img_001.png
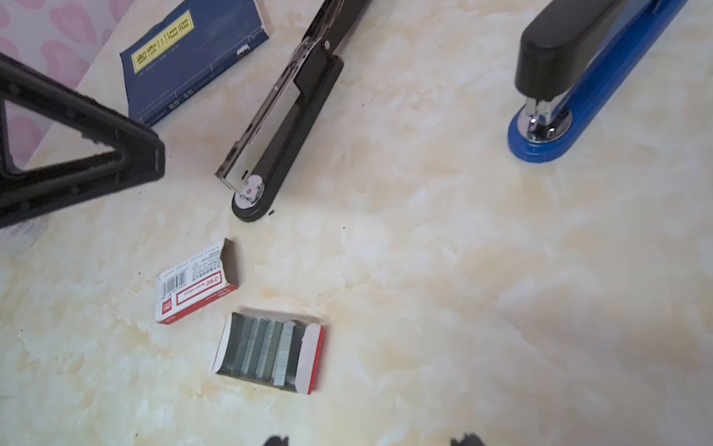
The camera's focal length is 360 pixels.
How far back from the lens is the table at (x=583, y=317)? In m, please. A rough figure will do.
0.17 m

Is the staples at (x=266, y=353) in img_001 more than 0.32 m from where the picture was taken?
no

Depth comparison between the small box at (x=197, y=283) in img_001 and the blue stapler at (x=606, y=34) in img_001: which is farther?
the small box

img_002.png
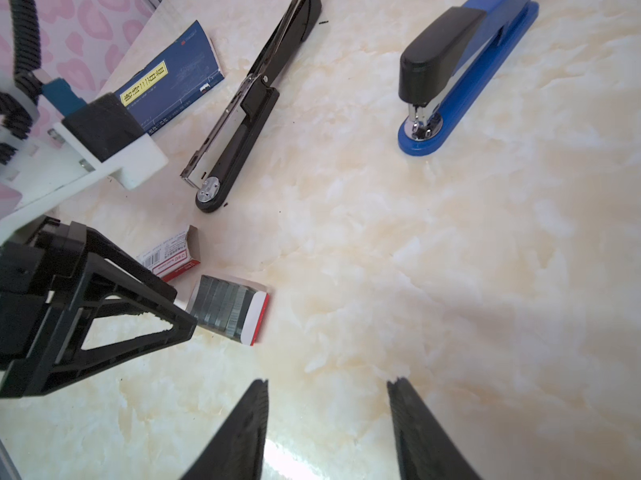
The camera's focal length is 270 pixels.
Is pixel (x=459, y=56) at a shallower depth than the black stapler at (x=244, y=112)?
yes

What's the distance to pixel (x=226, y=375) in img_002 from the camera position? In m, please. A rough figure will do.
0.21 m

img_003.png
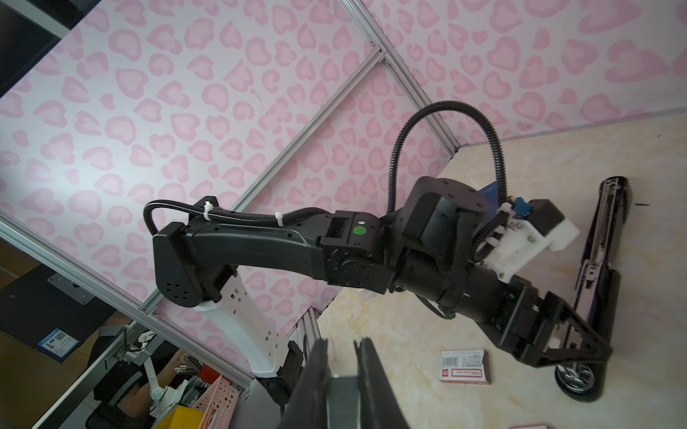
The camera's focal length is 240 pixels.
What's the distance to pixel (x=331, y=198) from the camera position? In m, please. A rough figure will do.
0.81 m

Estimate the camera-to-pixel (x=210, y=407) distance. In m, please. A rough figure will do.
0.67 m

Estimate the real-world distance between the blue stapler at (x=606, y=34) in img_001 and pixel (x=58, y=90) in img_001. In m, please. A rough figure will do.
0.23 m

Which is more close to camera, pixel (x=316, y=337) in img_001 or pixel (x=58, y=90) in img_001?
pixel (x=58, y=90) in img_001

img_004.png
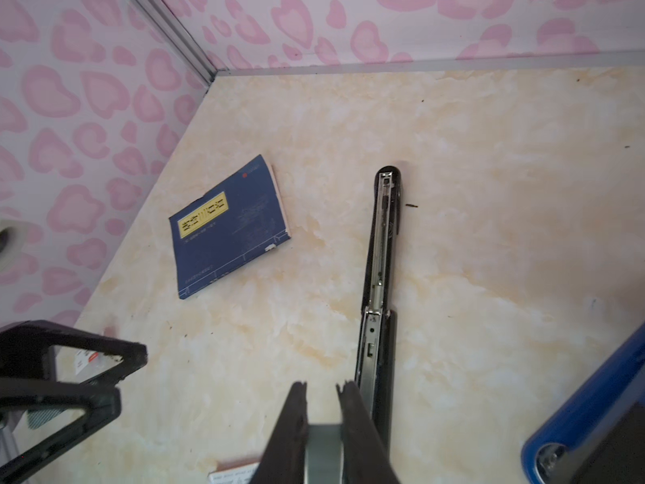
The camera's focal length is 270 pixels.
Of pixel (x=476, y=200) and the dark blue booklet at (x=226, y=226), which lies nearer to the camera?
pixel (x=476, y=200)

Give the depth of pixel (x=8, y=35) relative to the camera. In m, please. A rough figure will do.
0.40 m

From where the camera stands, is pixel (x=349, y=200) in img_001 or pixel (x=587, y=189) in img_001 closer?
pixel (x=587, y=189) in img_001

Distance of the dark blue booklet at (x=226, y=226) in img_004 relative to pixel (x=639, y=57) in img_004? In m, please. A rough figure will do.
0.47 m

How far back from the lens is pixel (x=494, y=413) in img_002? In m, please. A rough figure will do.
0.14 m

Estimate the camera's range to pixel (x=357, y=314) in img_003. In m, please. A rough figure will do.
0.62 m

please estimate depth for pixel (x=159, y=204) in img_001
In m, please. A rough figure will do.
0.36 m

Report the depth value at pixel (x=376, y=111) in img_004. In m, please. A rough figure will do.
0.36 m

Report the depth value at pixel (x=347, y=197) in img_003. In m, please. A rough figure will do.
0.82 m

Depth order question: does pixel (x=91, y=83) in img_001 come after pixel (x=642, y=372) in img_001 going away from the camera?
yes

